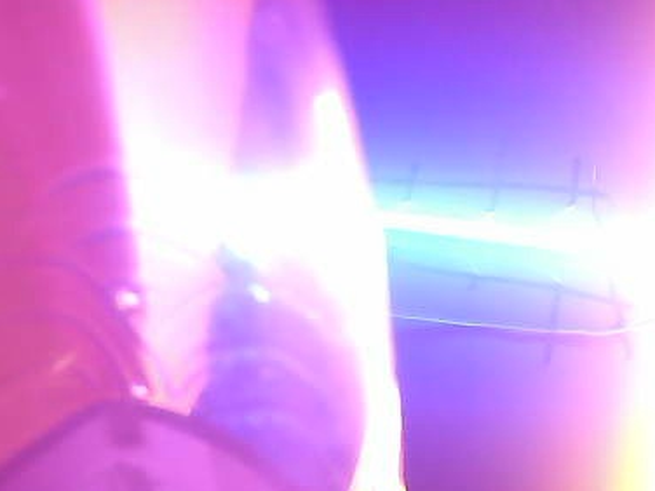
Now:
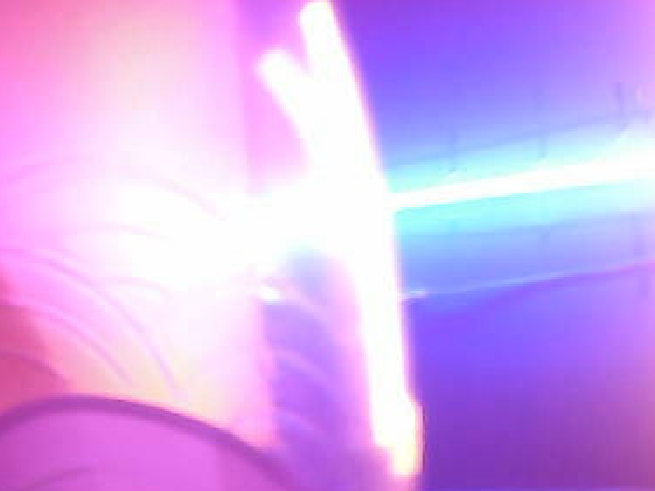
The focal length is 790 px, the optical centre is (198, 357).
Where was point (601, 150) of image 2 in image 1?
[545, 218]
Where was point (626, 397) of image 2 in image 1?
[505, 453]
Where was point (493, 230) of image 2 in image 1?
[429, 266]
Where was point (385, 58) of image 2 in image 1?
[373, 72]
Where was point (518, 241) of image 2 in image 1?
[448, 282]
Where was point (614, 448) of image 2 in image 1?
out of view
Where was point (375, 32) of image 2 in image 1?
[370, 44]
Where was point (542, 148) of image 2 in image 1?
[493, 201]
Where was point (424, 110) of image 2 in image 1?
[395, 133]
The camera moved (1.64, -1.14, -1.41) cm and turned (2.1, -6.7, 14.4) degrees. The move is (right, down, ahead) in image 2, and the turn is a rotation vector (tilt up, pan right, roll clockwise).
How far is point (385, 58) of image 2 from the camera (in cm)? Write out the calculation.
In image 1: (373, 72)
Lens distortion: small
Without the rotation = (373, 72) rotated by (-2.1, 6.7, -14.4) degrees = (394, 50)
Disparity in x = 394 - 385 = 9 px, too small to triangulate
Estimated depth ≈ 169.4 cm
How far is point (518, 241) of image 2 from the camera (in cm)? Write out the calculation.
In image 1: (448, 282)
Lens distortion: small
Without the rotation = (448, 282) rotated by (-2.1, 6.7, -14.4) degrees = (527, 234)
Disparity in x = 527 - 518 = 9 px, too small to triangulate
Estimated depth ≈ 162.5 cm
